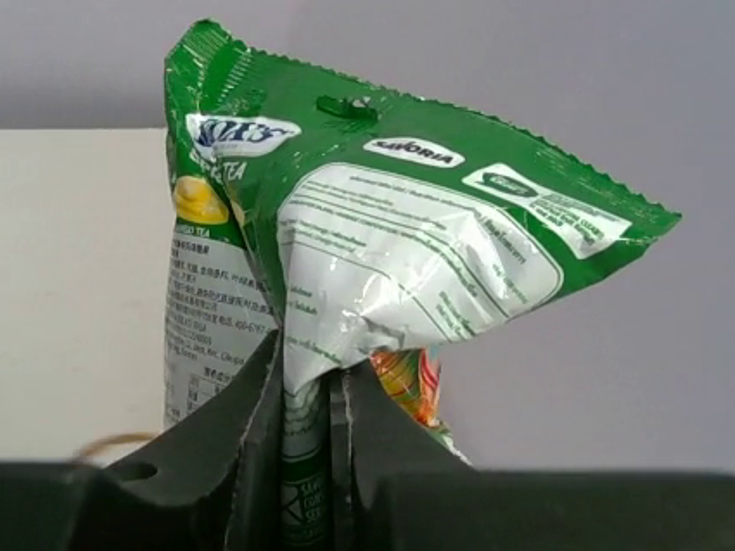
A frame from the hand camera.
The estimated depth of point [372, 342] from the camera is 123 millimetres.
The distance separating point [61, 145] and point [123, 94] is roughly 114 millimetres.
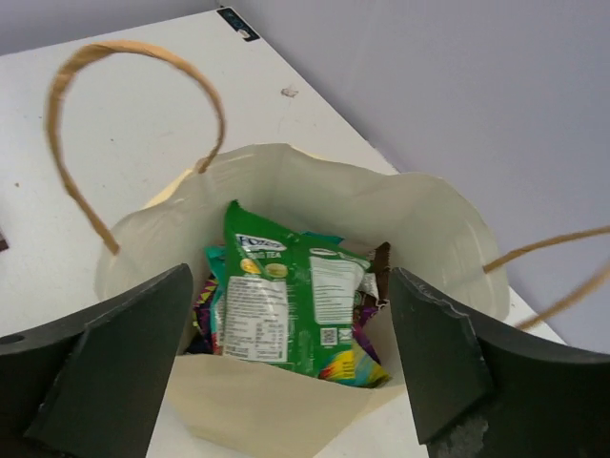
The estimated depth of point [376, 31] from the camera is 548 millimetres.
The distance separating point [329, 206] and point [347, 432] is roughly 260 millimetres.
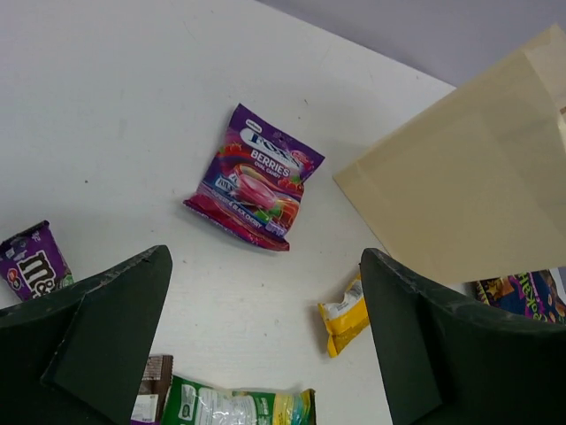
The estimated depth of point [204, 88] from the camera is 460 millimetres.
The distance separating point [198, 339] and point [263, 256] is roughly 120 millimetres.
